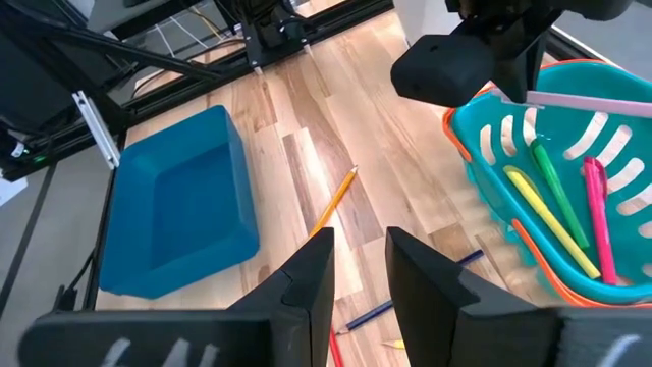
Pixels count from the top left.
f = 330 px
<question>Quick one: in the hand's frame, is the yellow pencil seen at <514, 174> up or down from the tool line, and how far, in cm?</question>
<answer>The TCP, moving up or down in the end effector's frame to center on the yellow pencil seen at <514, 174>, needs to go 6.6 cm down.</answer>
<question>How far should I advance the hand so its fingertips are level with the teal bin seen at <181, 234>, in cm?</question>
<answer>The teal bin seen at <181, 234>: 33.1 cm.</answer>
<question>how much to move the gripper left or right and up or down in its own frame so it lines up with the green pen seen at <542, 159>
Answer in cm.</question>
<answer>To line the gripper up with the green pen seen at <542, 159> in its own frame, it should move 22.7 cm to the right and 4.9 cm down.</answer>
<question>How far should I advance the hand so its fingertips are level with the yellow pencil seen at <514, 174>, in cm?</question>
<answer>The yellow pencil seen at <514, 174>: 25.7 cm.</answer>
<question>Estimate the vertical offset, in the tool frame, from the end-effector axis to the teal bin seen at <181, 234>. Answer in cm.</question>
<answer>For the arm to point straight at the teal bin seen at <181, 234>, its up/down shift in the gripper frame is 18.5 cm down.</answer>
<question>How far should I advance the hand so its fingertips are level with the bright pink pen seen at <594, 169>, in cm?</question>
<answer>The bright pink pen seen at <594, 169>: 23.3 cm.</answer>
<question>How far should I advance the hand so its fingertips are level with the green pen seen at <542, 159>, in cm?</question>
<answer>The green pen seen at <542, 159>: 26.2 cm.</answer>
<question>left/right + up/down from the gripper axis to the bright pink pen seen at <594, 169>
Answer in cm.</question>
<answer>Go 26.5 cm to the right and 5.2 cm down.</answer>
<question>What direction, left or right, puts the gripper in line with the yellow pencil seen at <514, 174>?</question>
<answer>Right, judging by the image.</answer>
